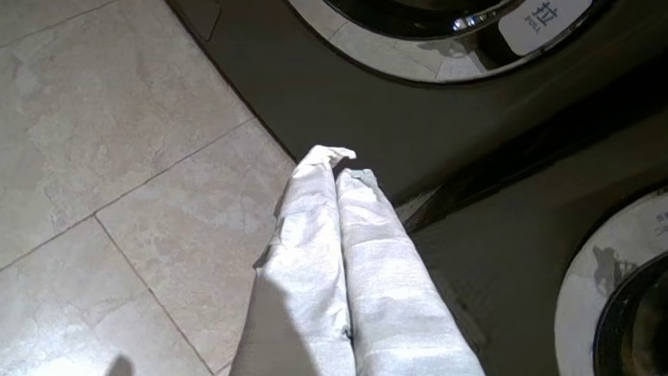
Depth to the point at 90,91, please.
0.999 metres.
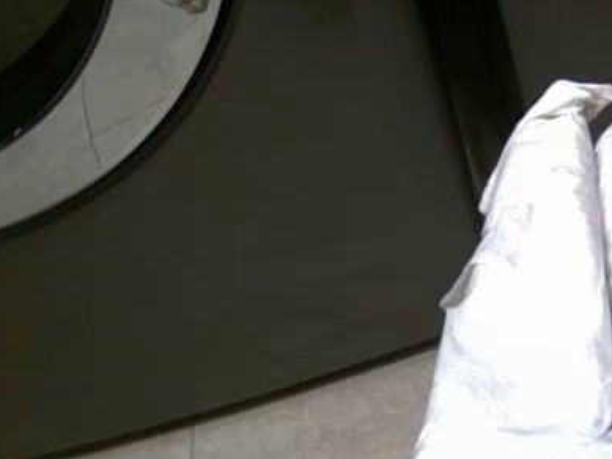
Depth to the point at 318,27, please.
0.703 metres.
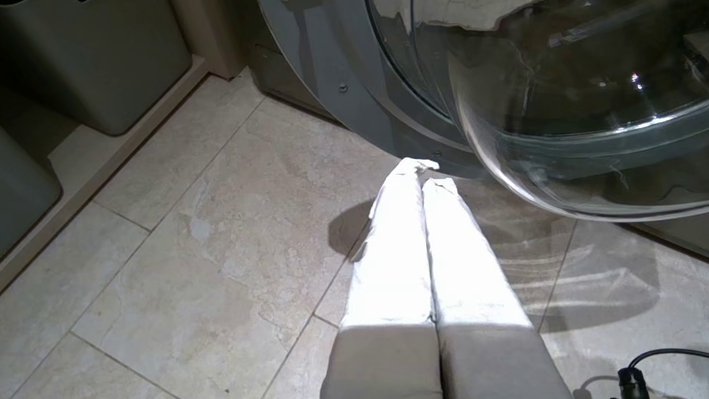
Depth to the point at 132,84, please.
0.942 metres.
